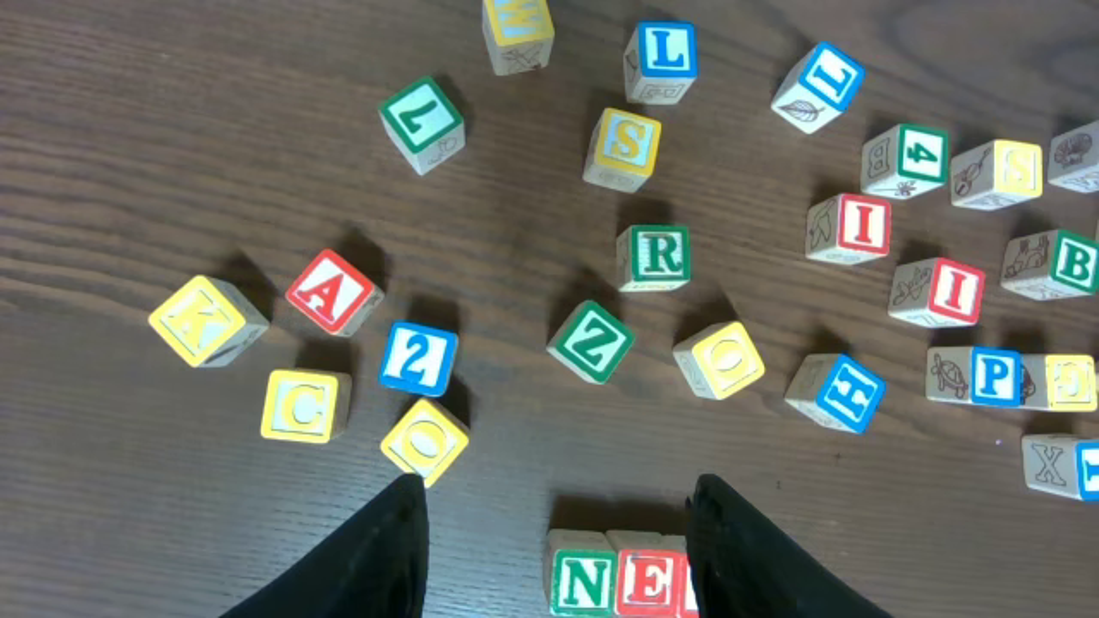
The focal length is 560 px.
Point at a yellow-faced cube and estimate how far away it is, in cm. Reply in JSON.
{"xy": [425, 443], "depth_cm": 25.1}
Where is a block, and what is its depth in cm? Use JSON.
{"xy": [208, 323], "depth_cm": 24.2}
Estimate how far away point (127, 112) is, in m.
0.275
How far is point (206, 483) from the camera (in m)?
0.265
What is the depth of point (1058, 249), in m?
0.304
